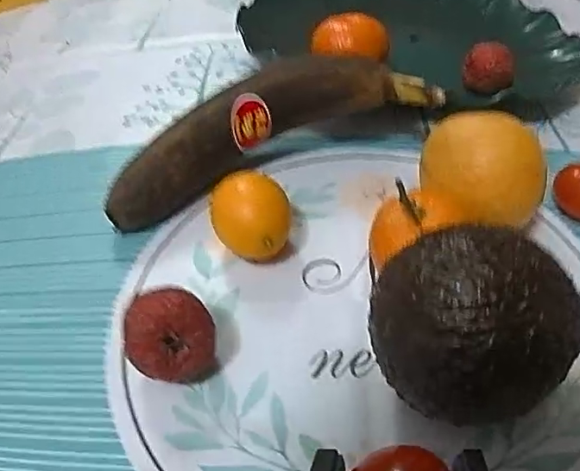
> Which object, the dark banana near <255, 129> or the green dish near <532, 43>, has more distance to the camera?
the green dish
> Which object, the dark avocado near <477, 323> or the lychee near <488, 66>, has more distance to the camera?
the lychee
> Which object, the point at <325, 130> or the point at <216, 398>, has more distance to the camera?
the point at <325, 130>
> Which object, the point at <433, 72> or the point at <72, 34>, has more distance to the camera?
the point at <72, 34>
